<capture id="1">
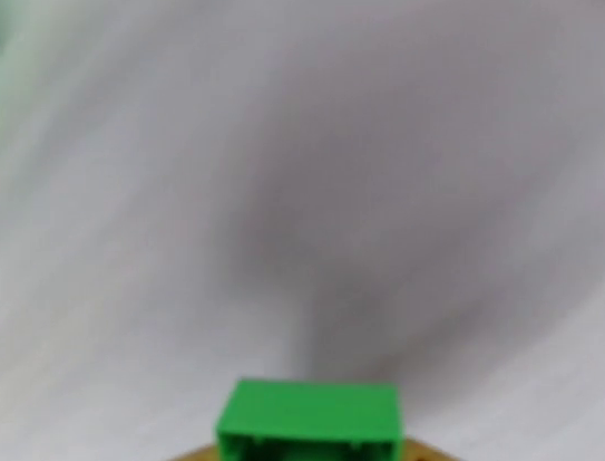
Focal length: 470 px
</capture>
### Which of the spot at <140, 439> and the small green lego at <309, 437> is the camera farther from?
the spot at <140, 439>

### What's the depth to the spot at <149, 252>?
approx. 132 mm

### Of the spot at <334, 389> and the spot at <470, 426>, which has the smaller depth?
the spot at <334, 389>

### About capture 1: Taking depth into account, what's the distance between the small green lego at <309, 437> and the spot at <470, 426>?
approx. 69 mm

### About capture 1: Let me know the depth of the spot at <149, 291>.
approx. 133 mm

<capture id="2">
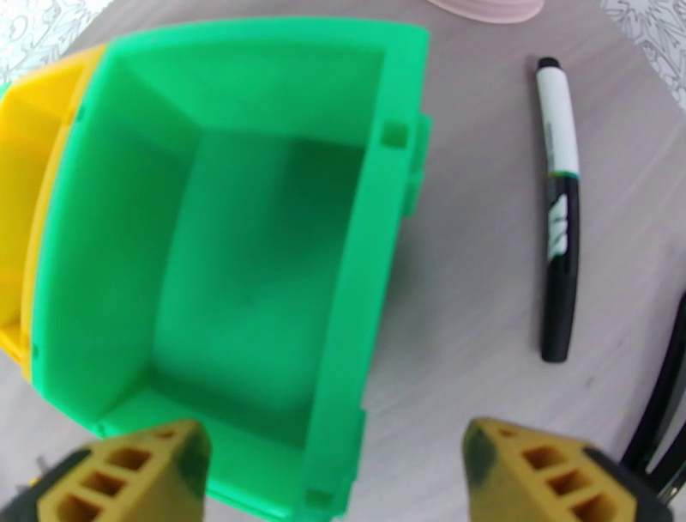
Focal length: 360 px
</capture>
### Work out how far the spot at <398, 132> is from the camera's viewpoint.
approx. 75 mm

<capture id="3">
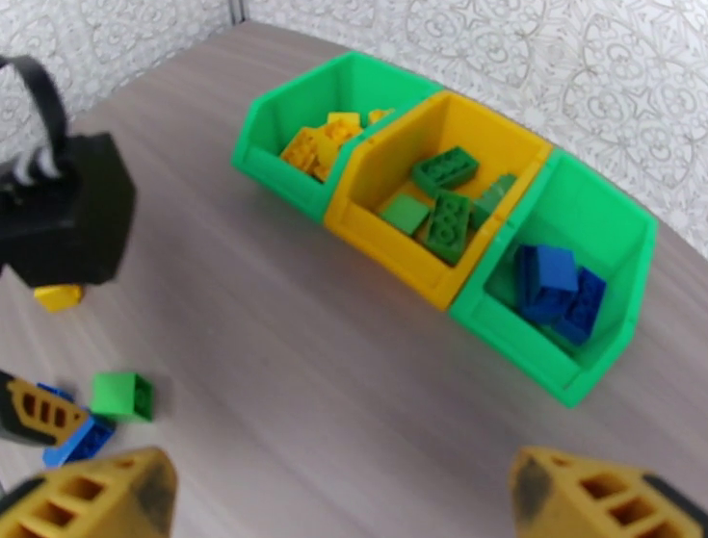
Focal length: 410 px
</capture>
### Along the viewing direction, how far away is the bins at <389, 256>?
approx. 299 mm

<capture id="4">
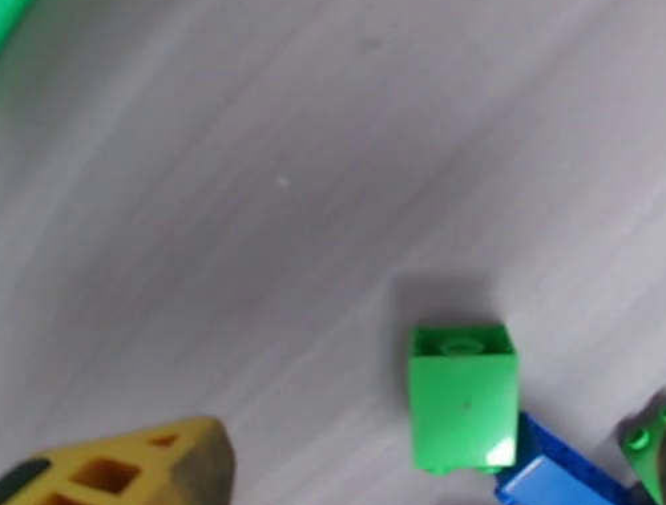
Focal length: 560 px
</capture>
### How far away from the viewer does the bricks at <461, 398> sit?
approx. 155 mm

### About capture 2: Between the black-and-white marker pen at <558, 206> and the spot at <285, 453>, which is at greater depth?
the spot at <285, 453>

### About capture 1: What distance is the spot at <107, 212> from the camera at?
approx. 134 mm

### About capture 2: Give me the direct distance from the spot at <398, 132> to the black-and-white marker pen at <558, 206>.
approx. 95 mm

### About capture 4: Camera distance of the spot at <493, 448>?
approx. 155 mm

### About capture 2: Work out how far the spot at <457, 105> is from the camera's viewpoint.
approx. 151 mm

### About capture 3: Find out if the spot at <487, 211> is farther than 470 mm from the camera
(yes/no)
no

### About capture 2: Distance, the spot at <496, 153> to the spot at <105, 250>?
approx. 175 mm

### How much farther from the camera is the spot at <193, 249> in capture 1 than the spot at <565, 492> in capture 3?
64 mm

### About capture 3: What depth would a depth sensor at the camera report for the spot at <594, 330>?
approx. 277 mm

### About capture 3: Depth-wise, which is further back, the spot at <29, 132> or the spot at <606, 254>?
the spot at <29, 132>

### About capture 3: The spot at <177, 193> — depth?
approx. 382 mm

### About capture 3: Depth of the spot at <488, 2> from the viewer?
approx. 391 mm

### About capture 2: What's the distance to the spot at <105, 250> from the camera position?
approx. 123 mm

